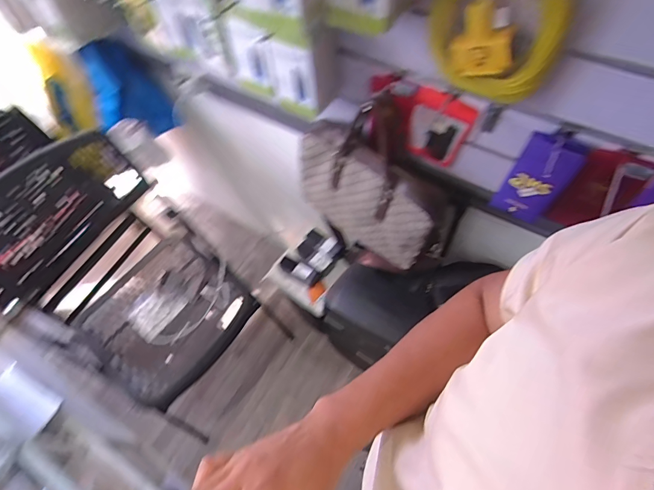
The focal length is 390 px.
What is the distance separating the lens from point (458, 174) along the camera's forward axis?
760 millimetres

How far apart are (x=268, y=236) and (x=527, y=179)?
125.6 centimetres

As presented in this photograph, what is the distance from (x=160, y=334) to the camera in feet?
3.546

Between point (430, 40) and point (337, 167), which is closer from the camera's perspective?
point (430, 40)

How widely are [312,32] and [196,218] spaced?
1.301 m

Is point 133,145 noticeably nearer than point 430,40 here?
No

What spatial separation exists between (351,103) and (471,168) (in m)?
0.268

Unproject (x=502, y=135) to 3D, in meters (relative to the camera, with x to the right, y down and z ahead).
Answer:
(0.291, -0.182, 0.639)

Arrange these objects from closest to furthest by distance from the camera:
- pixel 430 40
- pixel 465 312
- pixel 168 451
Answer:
pixel 465 312
pixel 430 40
pixel 168 451

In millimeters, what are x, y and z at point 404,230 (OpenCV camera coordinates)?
(161, -29, 794)

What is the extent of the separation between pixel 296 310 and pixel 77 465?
30.79 inches

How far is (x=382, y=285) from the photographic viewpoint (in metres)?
1.040

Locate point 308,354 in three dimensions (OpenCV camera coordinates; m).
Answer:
(-0.068, 0.403, 1.420)

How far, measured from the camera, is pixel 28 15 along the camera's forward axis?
0.803m

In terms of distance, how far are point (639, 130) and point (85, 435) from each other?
141.3 cm

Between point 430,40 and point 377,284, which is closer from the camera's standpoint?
point 430,40

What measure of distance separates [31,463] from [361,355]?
2.853 ft

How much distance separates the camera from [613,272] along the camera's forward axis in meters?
0.222

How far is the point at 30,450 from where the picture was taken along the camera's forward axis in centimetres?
87.0

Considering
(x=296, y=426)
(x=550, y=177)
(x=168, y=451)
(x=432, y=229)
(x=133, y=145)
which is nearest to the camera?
(x=296, y=426)

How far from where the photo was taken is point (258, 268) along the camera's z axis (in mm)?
1672

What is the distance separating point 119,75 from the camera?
3.424 feet

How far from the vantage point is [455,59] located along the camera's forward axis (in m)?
0.544
